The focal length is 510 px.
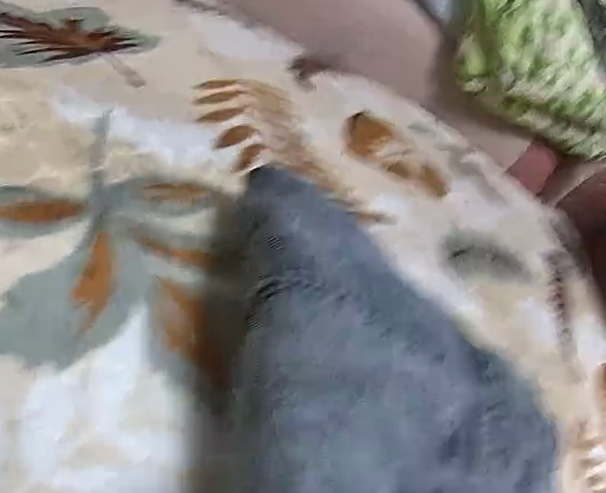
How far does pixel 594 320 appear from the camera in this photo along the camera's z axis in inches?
23.40

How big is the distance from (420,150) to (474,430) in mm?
393

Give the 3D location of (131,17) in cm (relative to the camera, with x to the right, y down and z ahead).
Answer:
(-12.5, -19.7, 37.4)

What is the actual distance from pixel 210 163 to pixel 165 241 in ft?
0.260

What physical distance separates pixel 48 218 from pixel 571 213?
86.4 centimetres

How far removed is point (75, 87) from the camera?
26.2cm

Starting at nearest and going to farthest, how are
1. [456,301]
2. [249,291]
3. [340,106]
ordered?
1. [249,291]
2. [456,301]
3. [340,106]

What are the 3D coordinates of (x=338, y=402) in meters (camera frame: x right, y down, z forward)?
(0.013, 0.050, 0.160)

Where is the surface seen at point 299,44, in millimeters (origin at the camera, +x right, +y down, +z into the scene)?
(8, -264, 625)

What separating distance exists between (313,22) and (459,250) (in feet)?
1.180

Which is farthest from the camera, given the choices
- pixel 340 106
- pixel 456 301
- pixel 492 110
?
pixel 492 110

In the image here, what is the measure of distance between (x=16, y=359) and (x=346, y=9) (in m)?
0.600

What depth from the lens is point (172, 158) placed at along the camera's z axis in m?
0.264

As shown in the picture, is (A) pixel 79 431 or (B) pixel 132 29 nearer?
(A) pixel 79 431

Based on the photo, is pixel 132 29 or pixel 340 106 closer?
pixel 132 29

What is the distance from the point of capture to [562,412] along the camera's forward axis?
365mm

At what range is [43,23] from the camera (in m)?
0.300

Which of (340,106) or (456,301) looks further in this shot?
(340,106)

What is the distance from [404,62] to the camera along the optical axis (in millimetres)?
652

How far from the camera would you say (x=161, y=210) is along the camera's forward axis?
23.2 cm

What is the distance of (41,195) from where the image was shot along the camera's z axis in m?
0.195

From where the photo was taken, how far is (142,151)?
0.833 feet

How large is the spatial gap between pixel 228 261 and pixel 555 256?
21.97 inches
